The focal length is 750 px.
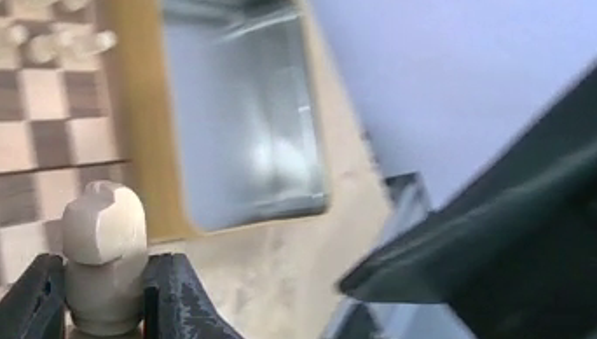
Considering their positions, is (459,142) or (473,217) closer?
(473,217)

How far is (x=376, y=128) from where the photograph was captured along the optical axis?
85.9cm

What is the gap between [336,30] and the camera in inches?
32.04

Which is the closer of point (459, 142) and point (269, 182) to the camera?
point (269, 182)

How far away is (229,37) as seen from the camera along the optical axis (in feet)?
2.05

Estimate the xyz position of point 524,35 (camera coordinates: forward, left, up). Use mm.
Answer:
(741, -204, 125)

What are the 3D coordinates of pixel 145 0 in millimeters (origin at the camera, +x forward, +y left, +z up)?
(467, 98, 108)

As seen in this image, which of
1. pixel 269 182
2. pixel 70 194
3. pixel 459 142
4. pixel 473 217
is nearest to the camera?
pixel 473 217

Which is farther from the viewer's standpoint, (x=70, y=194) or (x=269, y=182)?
(x=269, y=182)

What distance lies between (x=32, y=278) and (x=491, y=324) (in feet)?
0.54

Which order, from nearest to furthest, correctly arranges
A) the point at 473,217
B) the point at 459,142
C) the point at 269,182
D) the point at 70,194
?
the point at 473,217 → the point at 70,194 → the point at 269,182 → the point at 459,142

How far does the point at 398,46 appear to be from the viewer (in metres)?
0.80

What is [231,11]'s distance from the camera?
0.62 m

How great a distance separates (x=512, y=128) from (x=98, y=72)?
1.561 feet

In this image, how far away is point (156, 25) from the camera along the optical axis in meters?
0.46

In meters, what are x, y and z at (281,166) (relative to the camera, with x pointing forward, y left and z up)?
(0.634, 0.017, 0.003)

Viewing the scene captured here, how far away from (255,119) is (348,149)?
0.554ft

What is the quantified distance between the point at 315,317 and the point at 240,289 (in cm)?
11.1

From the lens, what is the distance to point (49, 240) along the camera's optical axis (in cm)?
40.7

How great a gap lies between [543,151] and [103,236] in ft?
0.46

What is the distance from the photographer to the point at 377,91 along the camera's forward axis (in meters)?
0.83

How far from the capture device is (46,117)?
41.6 cm

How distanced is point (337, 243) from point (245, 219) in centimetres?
15.4
